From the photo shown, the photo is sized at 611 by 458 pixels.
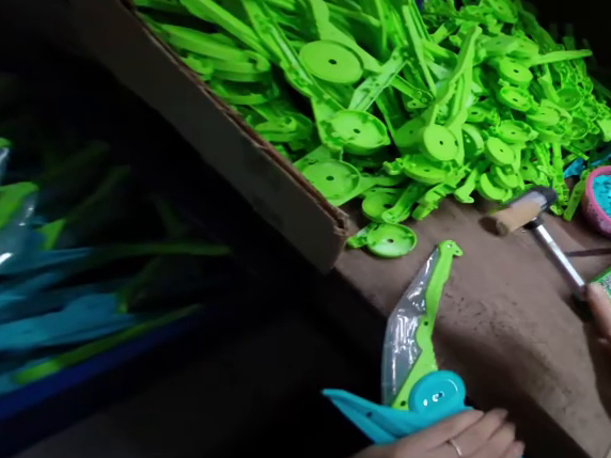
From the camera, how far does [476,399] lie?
1.001 ft

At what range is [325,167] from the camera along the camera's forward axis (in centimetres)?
36.4

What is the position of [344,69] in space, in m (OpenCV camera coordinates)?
(0.020, -0.179, 0.333)

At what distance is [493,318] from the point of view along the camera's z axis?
13.37 inches

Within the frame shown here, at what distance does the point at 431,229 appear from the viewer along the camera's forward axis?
38.8cm

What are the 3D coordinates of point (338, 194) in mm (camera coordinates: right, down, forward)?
(20, -41, 376)

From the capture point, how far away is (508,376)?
31.0cm

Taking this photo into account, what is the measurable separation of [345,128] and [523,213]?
19.5 centimetres

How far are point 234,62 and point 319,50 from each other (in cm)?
6.0

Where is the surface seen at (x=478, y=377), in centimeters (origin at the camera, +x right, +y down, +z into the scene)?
(13.0, 18.4, 31.1)

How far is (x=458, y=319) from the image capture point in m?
0.342

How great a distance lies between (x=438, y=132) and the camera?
1.067ft

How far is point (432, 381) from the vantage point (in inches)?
11.63

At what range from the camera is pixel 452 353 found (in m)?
0.325
